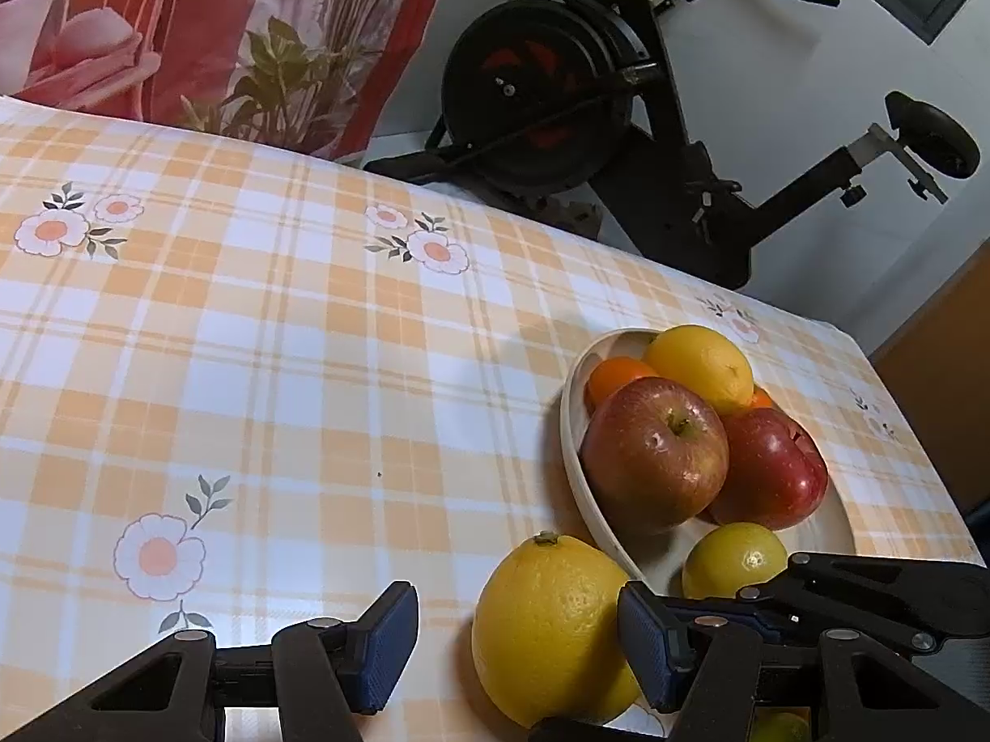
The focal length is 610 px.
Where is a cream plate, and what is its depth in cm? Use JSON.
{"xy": [819, 535], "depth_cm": 32.3}
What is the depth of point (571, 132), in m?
1.179
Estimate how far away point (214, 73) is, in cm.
50.3
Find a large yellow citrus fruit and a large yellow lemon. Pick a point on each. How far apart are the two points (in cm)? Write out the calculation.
Large yellow citrus fruit: pixel (545, 645), depth ~ 14.9 cm
Large yellow lemon: pixel (734, 557), depth ~ 22.9 cm
Offset in the image plane ~ 8.1 cm
Depth offset = 22.9 - 14.9 = 8.0 cm
Distance = sqrt(offset in the image plane**2 + depth offset**2) = sqrt(8.1**2 + 8.0**2) = 11.4 cm
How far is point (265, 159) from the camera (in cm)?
32.1
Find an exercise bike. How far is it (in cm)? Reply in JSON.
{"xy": [541, 86], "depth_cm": 114.4}
